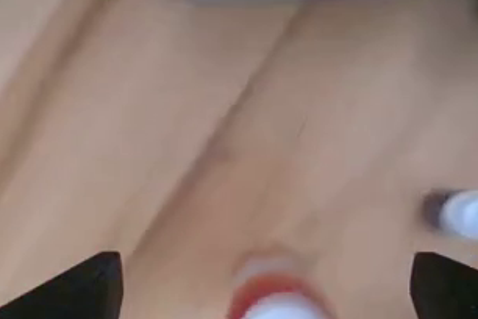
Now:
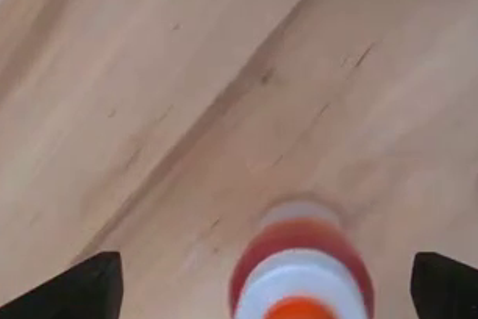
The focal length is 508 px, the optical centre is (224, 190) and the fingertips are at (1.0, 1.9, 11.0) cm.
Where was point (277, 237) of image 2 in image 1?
[260, 284]
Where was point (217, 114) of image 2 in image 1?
[188, 191]
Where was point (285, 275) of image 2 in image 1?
[271, 315]
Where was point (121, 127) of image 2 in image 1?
[102, 211]
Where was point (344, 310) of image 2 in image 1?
out of view
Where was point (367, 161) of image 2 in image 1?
[317, 213]
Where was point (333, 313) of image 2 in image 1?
out of view
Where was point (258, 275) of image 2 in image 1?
out of view
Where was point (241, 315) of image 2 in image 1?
out of view
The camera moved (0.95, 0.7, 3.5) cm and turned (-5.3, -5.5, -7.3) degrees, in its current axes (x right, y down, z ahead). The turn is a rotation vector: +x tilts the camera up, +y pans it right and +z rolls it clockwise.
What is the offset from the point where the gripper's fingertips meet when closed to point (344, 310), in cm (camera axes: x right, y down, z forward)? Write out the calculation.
Same point in image 1: out of view, so can't triangulate
Estimated depth ≈ 10.4 cm
Right of the camera = (x - centre x) × depth / focal length = (344 - 224) × 10.4 / 508 = 2.5 cm
Down from the camera = (y - centre y) × depth / focal length = (310 - 190) × 10.4 / 508 = 2.5 cm
From the fingertips = (right, down, depth) - fingertips = (2.5, 2.5, 10.4) - (1.0, 1.9, 11.0) = (1.5, 0.6, -0.6) cm
Between the fingers? yes
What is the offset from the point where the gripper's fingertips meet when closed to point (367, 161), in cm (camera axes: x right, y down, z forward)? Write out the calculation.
Same point in image 1: (317, 213)
Lens distortion: small
Corrected for the turn = (317, 213) rotated by (5.3, 5.5, 7.3) degrees = (367, 181)
Disparity in y = 181 - 161 = 20 px
Pixels from centre = 181 - 190 = -9 px
Depth = (focal length × move down - pixels from centre × move ahead) / disparity = (508 × 0.7 - (-9) × 3.5) / 20 = (355.6 - (-31.5)) / 20 = 387.1 / 20 = 19.4 cm
Right of the camera = (x - centre x) × depth / focal length = (367 - 224) × 19.4 / 508 = 5.5 cm
Down from the camera = (y - centre y) × depth / focal length = (161 - 190) × 19.4 / 508 = -1.1 cm
From the fingertips = (right, down, depth) - fingertips = (5.5, -1.1, 19.4) - (1.0, 1.9, 11.0) = (4.5, -3.0, 8.4) cm
Between the fingers? no
